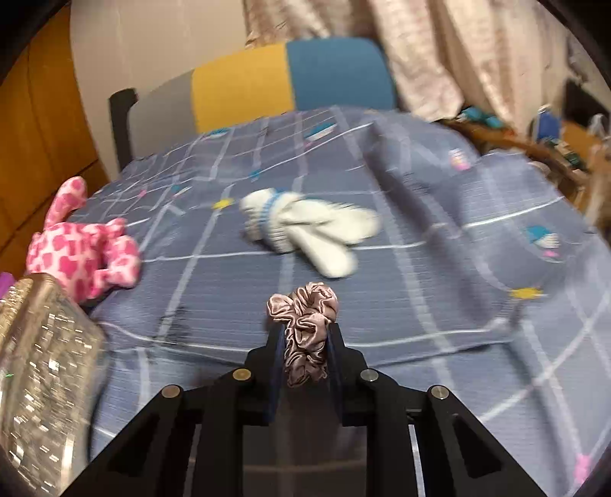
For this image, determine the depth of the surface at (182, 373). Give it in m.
0.14 metres
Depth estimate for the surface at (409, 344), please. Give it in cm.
14 centimetres
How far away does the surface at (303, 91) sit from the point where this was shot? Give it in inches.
26 inches
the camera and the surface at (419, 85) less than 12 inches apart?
No
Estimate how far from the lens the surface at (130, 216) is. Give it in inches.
15 inches
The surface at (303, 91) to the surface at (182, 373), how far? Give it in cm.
87 centimetres
